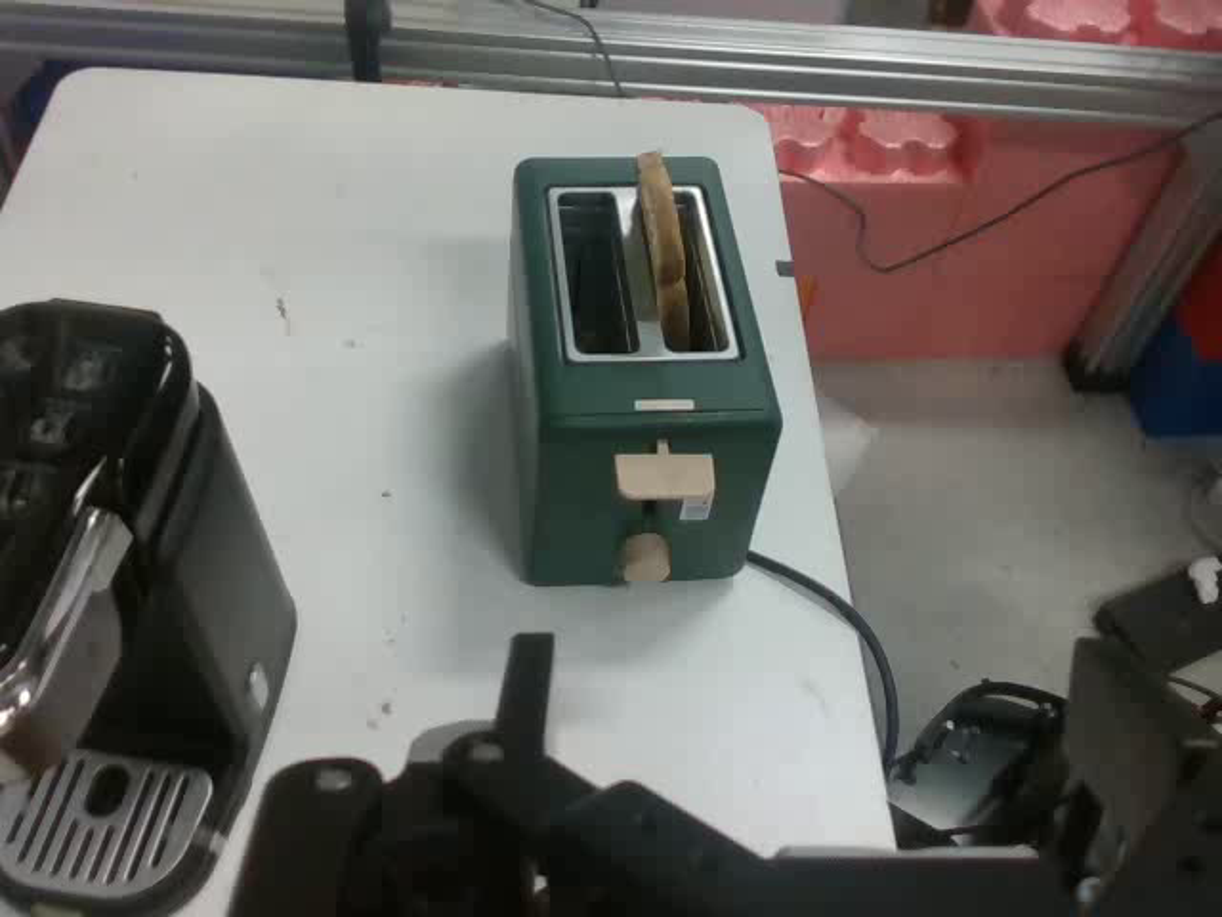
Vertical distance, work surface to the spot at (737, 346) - 0.169 m
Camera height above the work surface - 0.597 m
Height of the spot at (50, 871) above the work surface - 0.043 m
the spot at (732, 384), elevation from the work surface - 0.165 m
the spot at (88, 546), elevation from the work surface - 0.245 m
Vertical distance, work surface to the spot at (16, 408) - 0.258 m
